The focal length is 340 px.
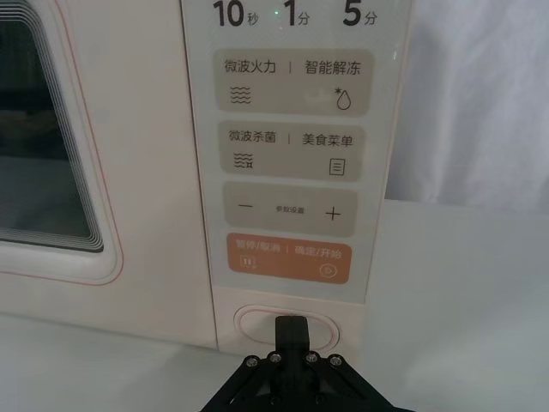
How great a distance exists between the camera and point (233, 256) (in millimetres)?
166

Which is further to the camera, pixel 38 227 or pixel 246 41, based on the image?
pixel 38 227

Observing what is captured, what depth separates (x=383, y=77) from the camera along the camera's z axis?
0.117 metres

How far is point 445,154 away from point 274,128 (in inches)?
15.44

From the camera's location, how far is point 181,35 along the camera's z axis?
0.124 metres

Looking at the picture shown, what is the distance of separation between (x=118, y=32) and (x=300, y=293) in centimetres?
13.8

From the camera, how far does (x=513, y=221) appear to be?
36.2cm

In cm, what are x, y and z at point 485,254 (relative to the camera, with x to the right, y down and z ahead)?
(19.7, 4.3, 31.2)

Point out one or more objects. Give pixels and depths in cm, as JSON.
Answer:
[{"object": "orange key", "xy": [287, 258], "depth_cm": 16.0}, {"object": "pill-shaped button", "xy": [253, 324], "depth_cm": 18.6}]

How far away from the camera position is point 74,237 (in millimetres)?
189

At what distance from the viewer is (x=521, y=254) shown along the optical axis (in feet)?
1.023

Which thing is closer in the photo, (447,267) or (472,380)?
(472,380)

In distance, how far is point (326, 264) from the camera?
15.8 centimetres

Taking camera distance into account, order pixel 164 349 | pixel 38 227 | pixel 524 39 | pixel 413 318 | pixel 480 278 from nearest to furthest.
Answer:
pixel 38 227
pixel 164 349
pixel 413 318
pixel 480 278
pixel 524 39

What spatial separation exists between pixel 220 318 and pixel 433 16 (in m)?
0.406

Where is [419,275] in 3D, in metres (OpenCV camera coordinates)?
(0.124, 0.057, 0.286)

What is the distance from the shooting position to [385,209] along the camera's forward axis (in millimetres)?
386

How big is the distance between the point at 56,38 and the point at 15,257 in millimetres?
137
